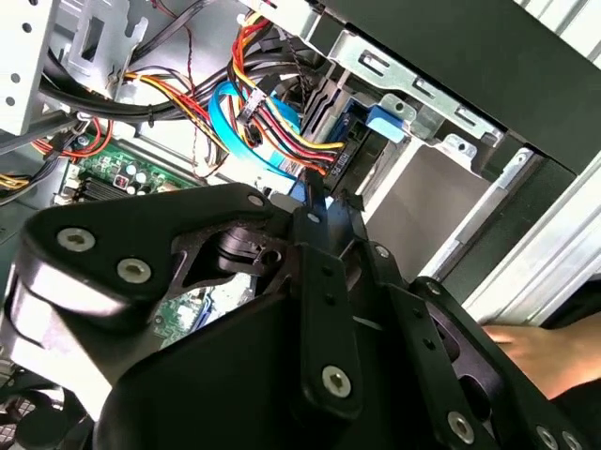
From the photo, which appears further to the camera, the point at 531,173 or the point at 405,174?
the point at 405,174

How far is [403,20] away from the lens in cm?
13.5

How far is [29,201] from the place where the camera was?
0.334m

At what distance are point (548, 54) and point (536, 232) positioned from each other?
291 millimetres

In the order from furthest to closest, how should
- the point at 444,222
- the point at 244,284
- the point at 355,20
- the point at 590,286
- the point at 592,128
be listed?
the point at 590,286
the point at 244,284
the point at 444,222
the point at 592,128
the point at 355,20

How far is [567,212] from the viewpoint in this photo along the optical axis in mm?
370

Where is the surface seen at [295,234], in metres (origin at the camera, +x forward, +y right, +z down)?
(0.110, -0.001, 0.003)

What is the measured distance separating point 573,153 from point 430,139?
0.060 meters

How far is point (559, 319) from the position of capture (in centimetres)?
43.5

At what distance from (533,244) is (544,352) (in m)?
0.122

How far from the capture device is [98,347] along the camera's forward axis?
6.5 cm

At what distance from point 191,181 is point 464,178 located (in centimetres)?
22.1

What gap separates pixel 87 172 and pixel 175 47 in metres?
0.130

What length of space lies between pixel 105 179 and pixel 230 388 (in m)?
0.306

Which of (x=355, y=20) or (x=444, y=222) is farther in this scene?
(x=444, y=222)

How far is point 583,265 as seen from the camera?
40.2 centimetres

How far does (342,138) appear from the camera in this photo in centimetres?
17.2

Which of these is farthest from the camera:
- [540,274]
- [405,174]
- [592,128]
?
[540,274]

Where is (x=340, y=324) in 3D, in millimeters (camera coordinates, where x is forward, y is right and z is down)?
(79, 9, 22)

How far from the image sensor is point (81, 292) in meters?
0.063

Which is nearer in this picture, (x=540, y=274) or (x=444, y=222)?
(x=444, y=222)

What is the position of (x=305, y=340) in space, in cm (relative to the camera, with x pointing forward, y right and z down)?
(7.0, 0.1, 2.2)

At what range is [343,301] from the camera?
3.40 inches
